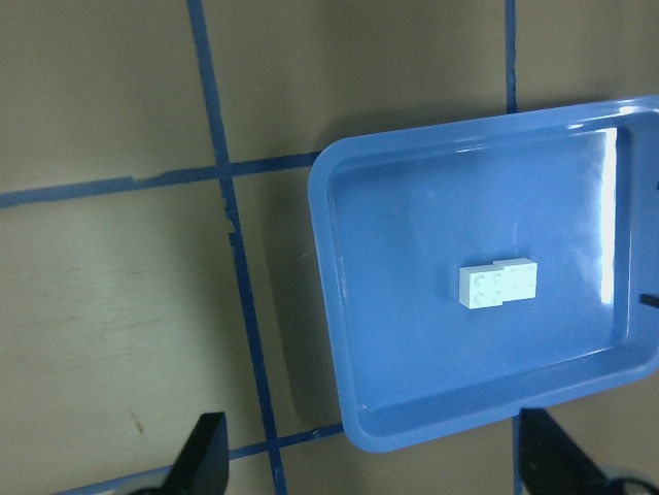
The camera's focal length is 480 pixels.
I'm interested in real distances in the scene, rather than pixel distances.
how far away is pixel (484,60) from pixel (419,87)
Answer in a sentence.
Pixel (484,60) lies at a distance from pixel (419,87) of about 0.063 m.
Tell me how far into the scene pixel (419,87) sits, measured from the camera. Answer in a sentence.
From the lens, pixel (419,87) is about 0.408 m away.
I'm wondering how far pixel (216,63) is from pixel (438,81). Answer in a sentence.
Pixel (438,81) and pixel (216,63) are 0.185 m apart.
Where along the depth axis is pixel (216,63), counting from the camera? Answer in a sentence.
As far as I can tell, pixel (216,63) is 0.373 m from the camera.
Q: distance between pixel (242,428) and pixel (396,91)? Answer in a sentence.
As the crow flies, pixel (242,428) to pixel (396,91) is 0.331 m.
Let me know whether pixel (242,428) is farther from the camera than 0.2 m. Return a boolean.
true
